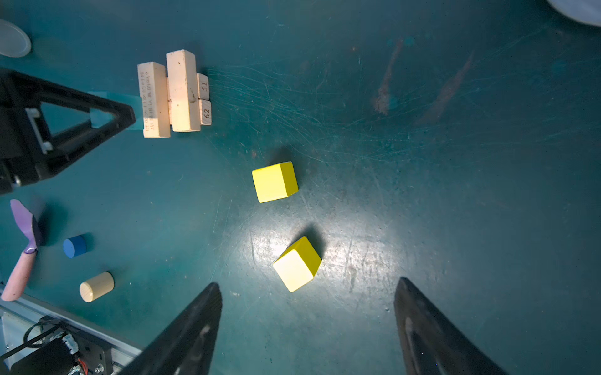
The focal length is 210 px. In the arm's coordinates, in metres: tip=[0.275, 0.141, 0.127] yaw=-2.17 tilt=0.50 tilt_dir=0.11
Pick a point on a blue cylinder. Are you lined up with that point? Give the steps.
Blue cylinder: at (74, 245)
Going straight down, the gripper lands at: (341, 215)
Error right in the picture ≈ -0.424 m
Error up in the picture ≈ -0.084 m
Picture right, in the arm's axes = (cos(yaw), sin(yaw)) = (cos(-2.17), sin(-2.17)) = (-0.564, -0.826)
Picture up, in the arm's axes = (-sin(yaw), cos(yaw)) = (0.826, -0.564)
Move = error right × picture right + error up × picture up = -0.424 × (-0.564, -0.826) + (-0.084) × (0.826, -0.564) = (0.170, 0.398) m
Goal = tip + move = (0.275, 0.141) + (0.170, 0.398) = (0.445, 0.539) m
Length of the move = √(0.170² + 0.398²) = 0.433 m
Lined up (within 0.02 m)? 0.433 ≥ 0.02, so no
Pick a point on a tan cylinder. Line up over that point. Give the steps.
Tan cylinder: at (99, 285)
Going straight down, the gripper lands at: (341, 215)
Error right in the picture ≈ -0.360 m
Error up in the picture ≈ -0.132 m
Picture right, in the arm's axes = (cos(yaw), sin(yaw)) = (cos(-2.17), sin(-2.17)) = (-0.564, -0.826)
Picture up, in the arm's axes = (-sin(yaw), cos(yaw)) = (0.826, -0.564)
Move = error right × picture right + error up × picture up = -0.360 × (-0.564, -0.826) + (-0.132) × (0.826, -0.564) = (0.094, 0.372) m
Goal = tip + move = (0.275, 0.141) + (0.094, 0.372) = (0.369, 0.513) m
Length of the move = √(0.094² + 0.372²) = 0.384 m
Lined up already (within 0.02 m)? 0.384 ≥ 0.02, so no
